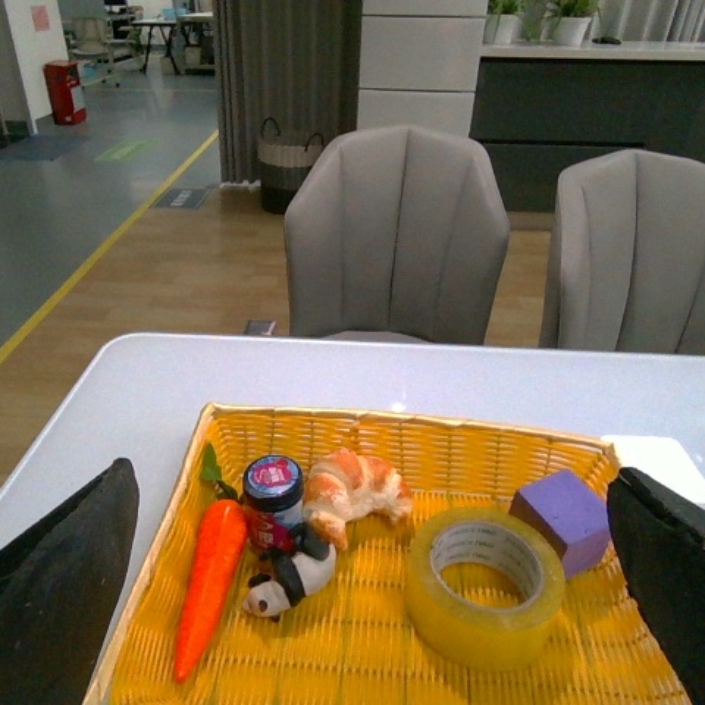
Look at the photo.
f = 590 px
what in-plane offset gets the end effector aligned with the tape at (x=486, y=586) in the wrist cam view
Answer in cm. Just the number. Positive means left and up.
(-12.9, -31.9)
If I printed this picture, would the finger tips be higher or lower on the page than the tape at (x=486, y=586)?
higher
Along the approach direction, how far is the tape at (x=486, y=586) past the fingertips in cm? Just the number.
23.4
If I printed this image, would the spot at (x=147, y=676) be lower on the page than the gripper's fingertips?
yes
